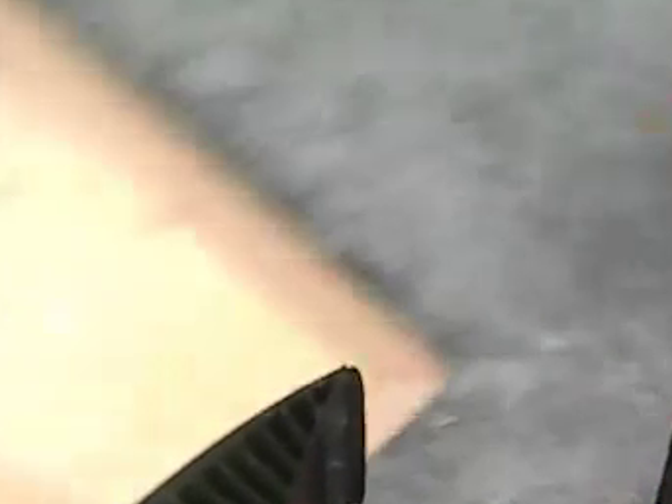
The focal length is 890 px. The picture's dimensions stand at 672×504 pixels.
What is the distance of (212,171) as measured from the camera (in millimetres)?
183

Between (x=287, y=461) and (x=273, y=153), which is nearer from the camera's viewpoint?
(x=287, y=461)

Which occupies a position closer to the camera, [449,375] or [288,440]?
[288,440]

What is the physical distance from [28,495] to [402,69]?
0.125m

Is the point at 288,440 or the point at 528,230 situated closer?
the point at 288,440

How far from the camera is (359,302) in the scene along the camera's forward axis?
0.615ft

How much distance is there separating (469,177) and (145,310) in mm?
74

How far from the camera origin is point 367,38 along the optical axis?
180mm

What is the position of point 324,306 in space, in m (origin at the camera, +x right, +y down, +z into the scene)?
(-0.002, 0.012, 0.189)

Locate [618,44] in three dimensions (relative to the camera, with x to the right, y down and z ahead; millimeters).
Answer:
(57, -42, 176)

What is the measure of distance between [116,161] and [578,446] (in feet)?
0.385

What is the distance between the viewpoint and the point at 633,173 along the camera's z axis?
0.180 m

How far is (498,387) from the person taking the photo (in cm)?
19.4

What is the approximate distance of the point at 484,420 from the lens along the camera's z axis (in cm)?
19.6

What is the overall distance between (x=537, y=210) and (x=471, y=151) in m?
0.019

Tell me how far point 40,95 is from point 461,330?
9.8 cm

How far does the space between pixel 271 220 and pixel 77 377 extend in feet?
0.179

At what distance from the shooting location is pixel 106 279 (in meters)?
0.193

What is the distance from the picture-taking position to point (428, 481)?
0.203 metres

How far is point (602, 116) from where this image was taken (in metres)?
0.179

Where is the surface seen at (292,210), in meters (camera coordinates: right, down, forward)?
(-0.009, -0.009, 0.189)
